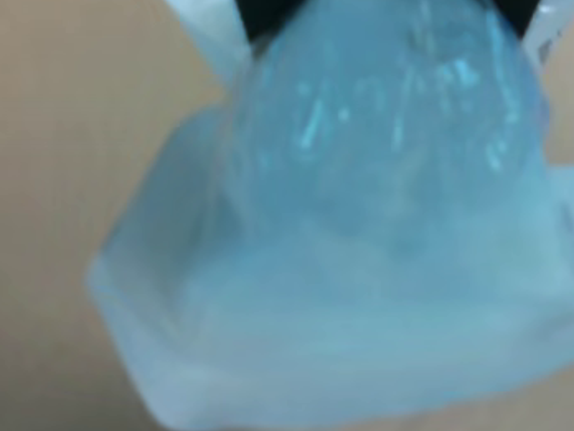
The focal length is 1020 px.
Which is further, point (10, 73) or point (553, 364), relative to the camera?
point (10, 73)

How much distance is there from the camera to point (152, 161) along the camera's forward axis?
0.241 metres

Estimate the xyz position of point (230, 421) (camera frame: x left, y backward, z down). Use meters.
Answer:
(0.011, -0.211, 0.042)

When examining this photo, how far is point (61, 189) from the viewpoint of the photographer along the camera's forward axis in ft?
0.779

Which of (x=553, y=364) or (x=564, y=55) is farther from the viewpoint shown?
(x=564, y=55)

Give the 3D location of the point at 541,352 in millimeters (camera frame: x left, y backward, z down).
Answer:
(-56, -222, 30)

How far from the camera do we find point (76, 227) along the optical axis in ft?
0.765

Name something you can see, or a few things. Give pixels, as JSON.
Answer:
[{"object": "cotton packet", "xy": [390, 236]}]

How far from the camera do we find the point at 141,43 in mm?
260

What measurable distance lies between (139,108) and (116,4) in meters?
0.033

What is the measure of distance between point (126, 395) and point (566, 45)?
151 millimetres

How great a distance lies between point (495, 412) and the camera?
0.223 meters

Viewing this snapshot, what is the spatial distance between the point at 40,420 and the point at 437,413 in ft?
0.270

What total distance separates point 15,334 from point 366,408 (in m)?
0.075

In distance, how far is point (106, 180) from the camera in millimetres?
240

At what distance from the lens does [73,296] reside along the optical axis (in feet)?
0.739

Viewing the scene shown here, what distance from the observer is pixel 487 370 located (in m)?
0.220
